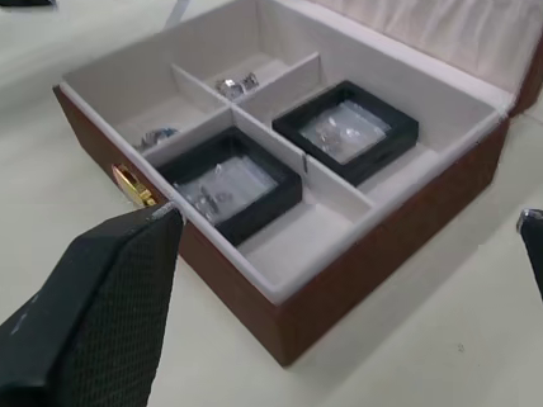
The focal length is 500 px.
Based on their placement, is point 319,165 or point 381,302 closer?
point 381,302

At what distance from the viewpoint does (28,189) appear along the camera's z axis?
0.336m

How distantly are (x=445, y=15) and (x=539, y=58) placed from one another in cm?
6.5

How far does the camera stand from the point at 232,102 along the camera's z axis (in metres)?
0.328

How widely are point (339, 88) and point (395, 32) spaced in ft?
0.170

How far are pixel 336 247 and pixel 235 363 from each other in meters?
0.078

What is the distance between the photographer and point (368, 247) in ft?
0.734

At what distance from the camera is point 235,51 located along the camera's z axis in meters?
0.383

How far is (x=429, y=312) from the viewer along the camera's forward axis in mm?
244

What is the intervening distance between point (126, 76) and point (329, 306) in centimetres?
21.7

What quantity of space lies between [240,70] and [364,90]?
108mm

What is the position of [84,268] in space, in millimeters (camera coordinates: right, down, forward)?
(-26, 9, 72)

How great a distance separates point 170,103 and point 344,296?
0.207 meters

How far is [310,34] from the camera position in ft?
1.144

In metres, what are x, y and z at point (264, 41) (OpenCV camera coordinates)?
(-0.005, -0.129, 0.390)

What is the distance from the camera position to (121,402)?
7.5 cm

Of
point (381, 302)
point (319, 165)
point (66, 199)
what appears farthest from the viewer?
point (66, 199)

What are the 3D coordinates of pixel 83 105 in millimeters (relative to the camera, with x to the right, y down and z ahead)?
(-109, -57, 294)

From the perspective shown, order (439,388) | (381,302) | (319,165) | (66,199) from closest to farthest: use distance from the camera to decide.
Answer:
(439,388) → (381,302) → (319,165) → (66,199)

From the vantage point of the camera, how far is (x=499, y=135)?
0.851 feet

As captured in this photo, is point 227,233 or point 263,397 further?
point 227,233

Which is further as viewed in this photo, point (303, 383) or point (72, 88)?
point (72, 88)

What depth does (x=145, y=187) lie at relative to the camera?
0.853 feet
